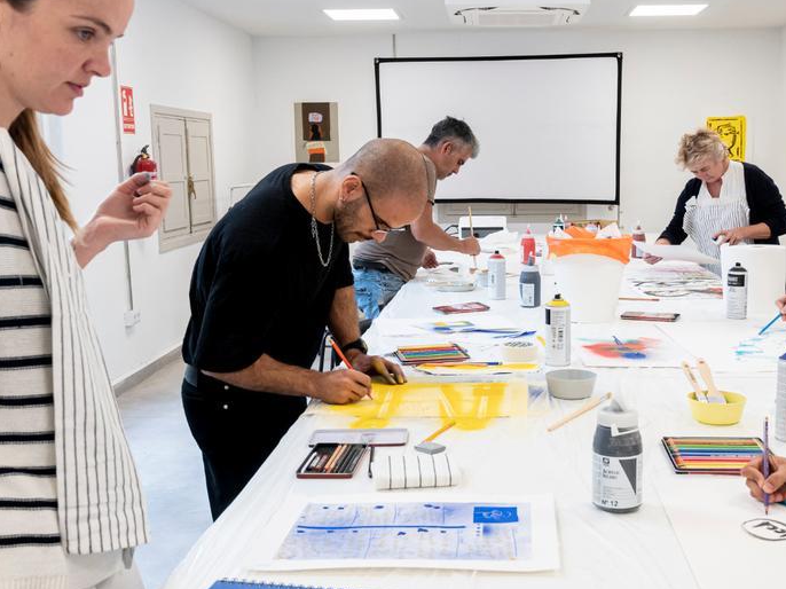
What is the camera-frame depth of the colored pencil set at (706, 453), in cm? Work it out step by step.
Edge pixels: (665, 451), (762, 451)
Actual size parallel to the image plane ≈ 19.8 cm
Size in pixels = 762 - 665 = 97 px
Focal length ≈ 830 px
Distance from the camera = focal length × actual size / size in pixels = 830 × 19.8 / 97 = 169.4 cm
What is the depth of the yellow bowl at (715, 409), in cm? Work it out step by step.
Edge pixels: (687, 403), (745, 403)
Actual size parallel to the image plane ≈ 13.3 cm
Size in pixels = 745 - 687 = 58 px
Distance from the camera = focal length × actual size / size in pixels = 830 × 13.3 / 58 = 190.3 cm
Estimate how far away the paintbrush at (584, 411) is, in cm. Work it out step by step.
Edge pixels: (546, 430), (612, 393)
Actual size parallel to the image plane ≈ 18.3 cm
Size in pixels = √((612 - 546)² + (430 - 393)²) = 76 px
Distance from the camera = focal length × actual size / size in pixels = 830 × 18.3 / 76 = 199.9 cm
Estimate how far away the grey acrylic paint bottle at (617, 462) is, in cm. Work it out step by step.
Edge pixels: (617, 398), (616, 513)
Actual size parallel to the image plane ≈ 19.5 cm
Size in pixels = √((617 - 616)² + (513 - 398)²) = 115 px
Distance from the camera = focal length × actual size / size in pixels = 830 × 19.5 / 115 = 140.7 cm
